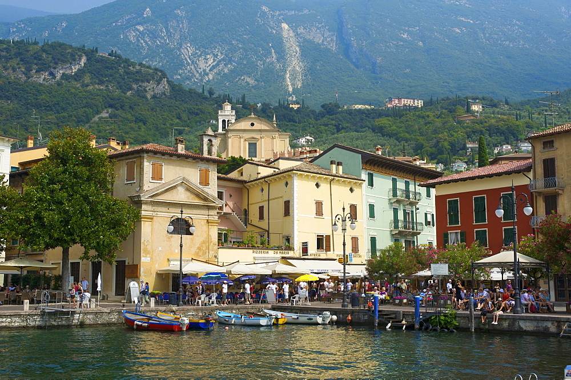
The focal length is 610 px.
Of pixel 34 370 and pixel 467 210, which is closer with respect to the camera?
pixel 34 370

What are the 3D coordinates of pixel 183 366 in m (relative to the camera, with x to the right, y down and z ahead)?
(-3.70, 6.35, 21.91)

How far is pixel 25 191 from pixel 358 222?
1158 inches

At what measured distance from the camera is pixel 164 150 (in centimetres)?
4441

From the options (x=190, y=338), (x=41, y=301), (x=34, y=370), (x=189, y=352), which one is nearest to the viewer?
(x=34, y=370)

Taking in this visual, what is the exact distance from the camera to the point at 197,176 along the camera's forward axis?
4597 cm

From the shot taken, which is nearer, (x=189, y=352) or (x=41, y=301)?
(x=189, y=352)

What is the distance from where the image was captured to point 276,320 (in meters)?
36.8

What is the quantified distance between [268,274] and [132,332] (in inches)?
605

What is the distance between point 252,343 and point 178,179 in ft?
62.2

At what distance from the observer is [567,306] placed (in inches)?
1159

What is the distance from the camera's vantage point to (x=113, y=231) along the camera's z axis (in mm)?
38812

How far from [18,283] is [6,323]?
14543mm

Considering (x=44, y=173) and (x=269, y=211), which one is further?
(x=269, y=211)

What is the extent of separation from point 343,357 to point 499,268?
67.1 ft

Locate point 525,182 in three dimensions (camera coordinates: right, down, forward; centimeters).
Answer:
(1825, -59, 4616)

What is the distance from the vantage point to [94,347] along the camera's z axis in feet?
85.0

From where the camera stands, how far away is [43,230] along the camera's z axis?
121 feet

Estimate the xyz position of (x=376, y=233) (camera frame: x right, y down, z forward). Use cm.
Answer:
(860, 410, 5775)

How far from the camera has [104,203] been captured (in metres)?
38.9

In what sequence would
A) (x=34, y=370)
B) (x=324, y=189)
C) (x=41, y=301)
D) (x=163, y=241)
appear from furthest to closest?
(x=324, y=189) → (x=163, y=241) → (x=41, y=301) → (x=34, y=370)

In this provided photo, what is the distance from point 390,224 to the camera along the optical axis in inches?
2333

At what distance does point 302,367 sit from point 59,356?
9.56 metres
